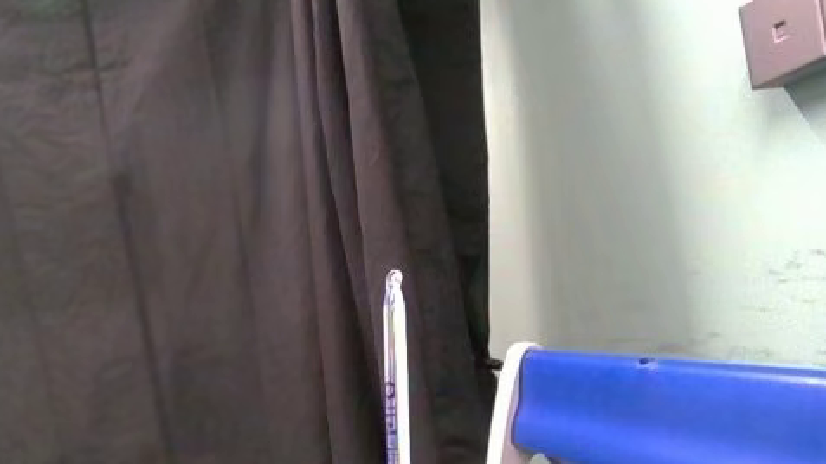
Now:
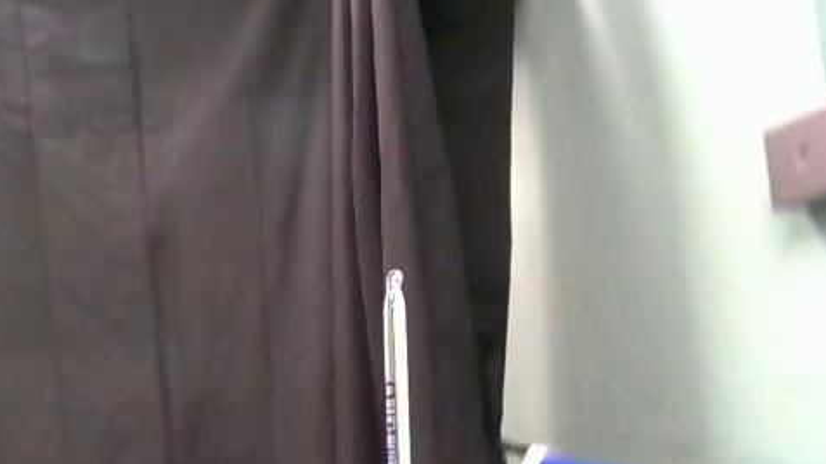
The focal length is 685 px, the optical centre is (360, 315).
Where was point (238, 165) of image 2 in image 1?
[200, 97]
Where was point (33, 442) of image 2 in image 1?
[18, 397]
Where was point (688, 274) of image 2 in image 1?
[667, 171]
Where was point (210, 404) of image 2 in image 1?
[193, 345]
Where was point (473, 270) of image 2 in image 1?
[450, 190]
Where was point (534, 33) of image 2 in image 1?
out of view
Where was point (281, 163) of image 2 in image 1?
[245, 93]
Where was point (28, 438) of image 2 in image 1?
[12, 394]
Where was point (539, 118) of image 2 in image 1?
[509, 27]
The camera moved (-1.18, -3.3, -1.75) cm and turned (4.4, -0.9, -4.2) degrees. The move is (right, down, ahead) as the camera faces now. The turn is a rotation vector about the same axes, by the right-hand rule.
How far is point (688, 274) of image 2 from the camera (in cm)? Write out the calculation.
In image 1: (667, 171)
Lens distortion: small
Without the rotation = (667, 171) rotated by (-4.4, 0.9, 4.2) degrees = (684, 247)
Parallax in y = 247 - 274 = -27 px
Pixels from centre = 247 - 315 = -68 px
Depth = (focal length · move down - pixels from centre · move ahead) / parallax = (685 · (-3.3) - (-68) · (-1.75)) / (-27) = (-2260.5 - 119) / (-27) = -2379.5 / (-27) = 88.1 cm
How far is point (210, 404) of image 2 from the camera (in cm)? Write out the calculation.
In image 1: (193, 345)
Lens distortion: small
Without the rotation = (193, 345) rotated by (-4.4, 0.9, 4.2) degrees = (200, 386)
Parallax in y = 386 - 404 = -18 px
Pixels from centre = 386 - 315 = 71 px
Depth = (focal length · move down - pixels from centre · move ahead) / parallax = (685 · (-3.3) - 71 · (-1.75)) / (-18) = (-2260.5 - (-124.25)) / (-18) = -2136.25 / (-18) = 118.7 cm
